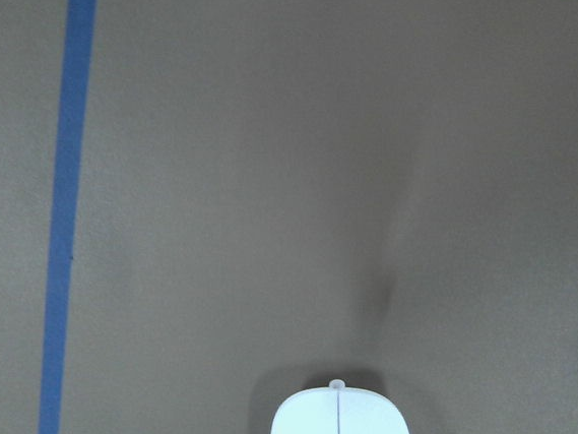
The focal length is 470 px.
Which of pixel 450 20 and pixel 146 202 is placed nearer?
pixel 450 20

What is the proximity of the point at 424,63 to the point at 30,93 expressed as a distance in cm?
14.2

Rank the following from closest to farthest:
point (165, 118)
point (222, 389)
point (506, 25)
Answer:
point (506, 25) → point (165, 118) → point (222, 389)

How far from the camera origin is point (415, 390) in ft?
0.633

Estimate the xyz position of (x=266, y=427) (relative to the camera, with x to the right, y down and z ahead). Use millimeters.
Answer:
(-10, 93, 209)

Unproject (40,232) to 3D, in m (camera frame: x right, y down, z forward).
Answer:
(-0.102, 0.006, 0.195)

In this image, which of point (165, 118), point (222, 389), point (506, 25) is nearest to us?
point (506, 25)

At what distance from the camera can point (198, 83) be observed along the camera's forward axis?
168 millimetres

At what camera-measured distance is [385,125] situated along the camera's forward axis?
6.44 inches

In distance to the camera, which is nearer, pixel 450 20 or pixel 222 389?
pixel 450 20

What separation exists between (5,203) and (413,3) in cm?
17.2

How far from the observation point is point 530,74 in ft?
0.499

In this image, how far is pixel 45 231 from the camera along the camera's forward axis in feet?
0.640

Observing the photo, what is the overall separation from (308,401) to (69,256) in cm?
11.4

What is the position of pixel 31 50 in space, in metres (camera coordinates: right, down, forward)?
(-0.093, -0.060, 0.172)

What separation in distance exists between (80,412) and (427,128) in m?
0.198

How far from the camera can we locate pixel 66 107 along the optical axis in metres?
0.178

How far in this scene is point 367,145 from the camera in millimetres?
166

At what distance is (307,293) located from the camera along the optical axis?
0.614 feet

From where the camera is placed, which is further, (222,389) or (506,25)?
(222,389)

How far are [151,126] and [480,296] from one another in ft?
0.456

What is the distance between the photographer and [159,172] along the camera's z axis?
181mm
